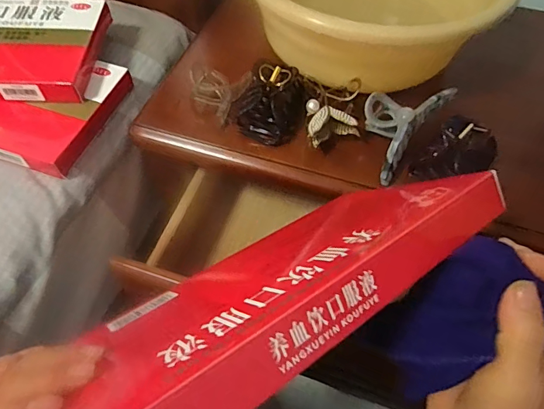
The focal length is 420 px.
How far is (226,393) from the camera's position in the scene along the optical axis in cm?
18.1

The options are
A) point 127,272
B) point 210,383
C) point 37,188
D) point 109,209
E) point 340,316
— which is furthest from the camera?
point 109,209

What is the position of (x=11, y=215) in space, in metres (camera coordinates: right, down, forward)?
(-0.267, 0.011, 0.428)

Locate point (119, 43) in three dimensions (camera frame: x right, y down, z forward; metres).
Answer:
(-0.210, -0.221, 0.575)

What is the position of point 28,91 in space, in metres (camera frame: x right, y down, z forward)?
(-0.273, -0.127, 0.468)

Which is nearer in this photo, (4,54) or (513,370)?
(513,370)

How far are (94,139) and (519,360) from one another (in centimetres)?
46.1

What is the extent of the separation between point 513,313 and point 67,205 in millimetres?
426

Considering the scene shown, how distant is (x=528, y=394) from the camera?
0.22 metres

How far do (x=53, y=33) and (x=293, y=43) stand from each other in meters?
0.30

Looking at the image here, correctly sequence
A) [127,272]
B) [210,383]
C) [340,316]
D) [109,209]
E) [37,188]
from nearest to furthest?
[210,383]
[340,316]
[127,272]
[37,188]
[109,209]

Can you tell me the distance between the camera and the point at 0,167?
1.498ft

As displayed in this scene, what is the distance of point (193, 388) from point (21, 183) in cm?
37.4

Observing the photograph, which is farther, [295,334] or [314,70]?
[314,70]

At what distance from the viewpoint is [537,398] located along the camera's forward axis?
21.9 centimetres

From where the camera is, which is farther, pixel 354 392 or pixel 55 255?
pixel 55 255

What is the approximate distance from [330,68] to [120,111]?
26.1 centimetres

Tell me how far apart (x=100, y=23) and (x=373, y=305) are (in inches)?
19.42

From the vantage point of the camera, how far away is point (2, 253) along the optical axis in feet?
1.35

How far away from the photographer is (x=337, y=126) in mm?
436

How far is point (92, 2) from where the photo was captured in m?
0.54

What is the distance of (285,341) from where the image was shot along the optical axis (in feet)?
0.64

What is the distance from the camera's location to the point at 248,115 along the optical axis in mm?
447
